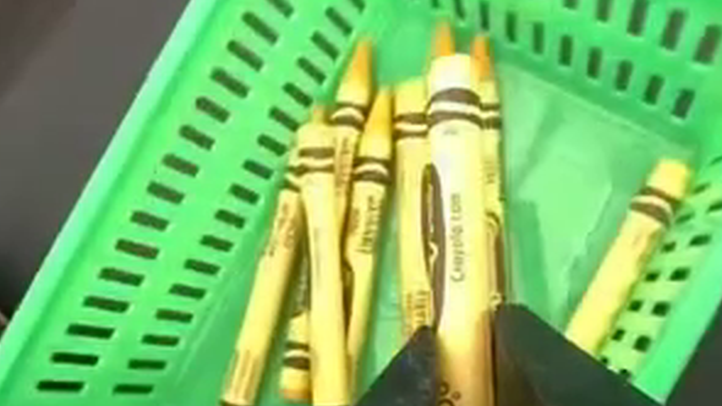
Please report the distance between the lens and the yellow crayon near 456,228. I need it in m.
0.112 meters
How far off is the spot at 241,272 from whoever took this picture, in m?
0.203 meters
Find the distance between the yellow crayon near 456,228 and the spot at 228,35. I need it in m.
0.077 meters
depth of the spot at 211,404
I need it in m.
0.198 meters
how far is it the spot at 241,272 to the spot at 165,343
I need it in m.
0.026 meters
how far the spot at 458,306 from the spot at 79,216
I need it in m.
0.087 meters
